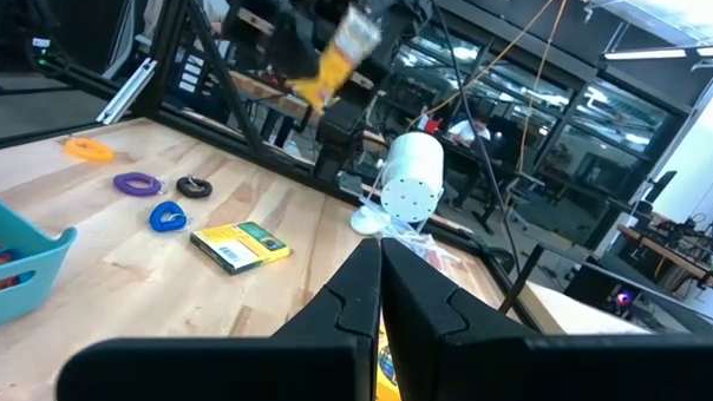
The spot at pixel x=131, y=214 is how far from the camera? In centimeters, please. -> approximately 42.0 cm
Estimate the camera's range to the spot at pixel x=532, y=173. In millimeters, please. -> approximately 4222 mm
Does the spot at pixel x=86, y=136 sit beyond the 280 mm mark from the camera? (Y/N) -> Y
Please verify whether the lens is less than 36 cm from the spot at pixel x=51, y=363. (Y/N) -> Y
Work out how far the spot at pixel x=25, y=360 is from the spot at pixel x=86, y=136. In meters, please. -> approximately 0.405 m
